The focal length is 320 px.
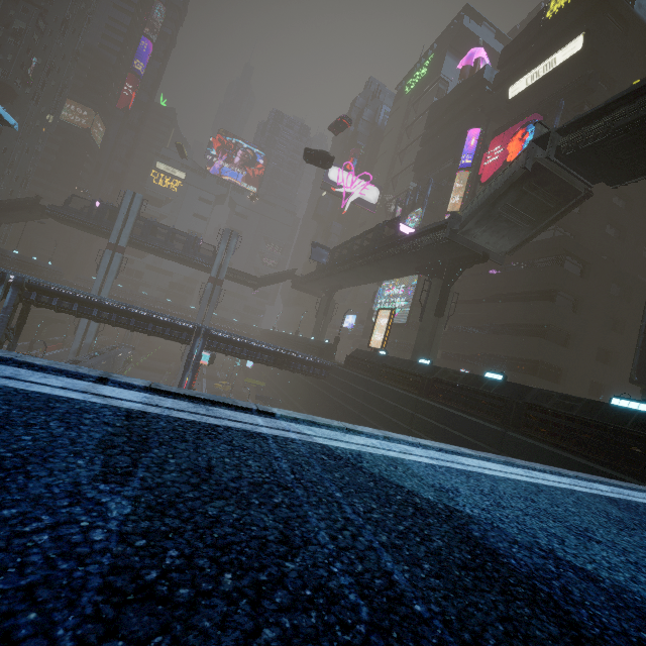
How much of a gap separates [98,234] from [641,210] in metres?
66.7

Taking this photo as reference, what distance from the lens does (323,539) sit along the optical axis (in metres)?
1.68

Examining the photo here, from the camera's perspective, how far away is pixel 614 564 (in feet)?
8.05

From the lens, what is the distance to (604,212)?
96.6 ft

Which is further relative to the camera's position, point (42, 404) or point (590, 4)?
point (590, 4)

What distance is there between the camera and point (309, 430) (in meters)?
3.77

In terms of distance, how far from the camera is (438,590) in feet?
5.03

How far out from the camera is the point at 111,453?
192cm

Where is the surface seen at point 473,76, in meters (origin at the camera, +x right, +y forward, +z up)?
(20.82, 44.56, 34.05)

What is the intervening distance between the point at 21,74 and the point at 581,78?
85636mm

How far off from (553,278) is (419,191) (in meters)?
25.9

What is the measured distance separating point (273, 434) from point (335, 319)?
7352 centimetres

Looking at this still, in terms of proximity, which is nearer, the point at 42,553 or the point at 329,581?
the point at 42,553

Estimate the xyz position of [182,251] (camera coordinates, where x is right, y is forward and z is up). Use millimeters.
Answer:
(-21702, 49781, 10967)

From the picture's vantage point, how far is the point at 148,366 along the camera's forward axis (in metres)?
70.6

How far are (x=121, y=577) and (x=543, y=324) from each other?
1236 inches

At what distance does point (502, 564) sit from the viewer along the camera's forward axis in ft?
6.42

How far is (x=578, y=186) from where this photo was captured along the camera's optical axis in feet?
63.2

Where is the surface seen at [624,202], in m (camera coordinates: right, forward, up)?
(29.33, 31.44, 11.74)

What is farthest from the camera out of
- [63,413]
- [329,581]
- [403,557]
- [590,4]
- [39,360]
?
[590,4]

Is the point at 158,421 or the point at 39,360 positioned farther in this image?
the point at 39,360

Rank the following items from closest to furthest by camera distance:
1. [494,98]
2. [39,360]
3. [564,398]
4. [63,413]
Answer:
1. [63,413]
2. [39,360]
3. [564,398]
4. [494,98]

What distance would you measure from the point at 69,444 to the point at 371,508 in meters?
1.93
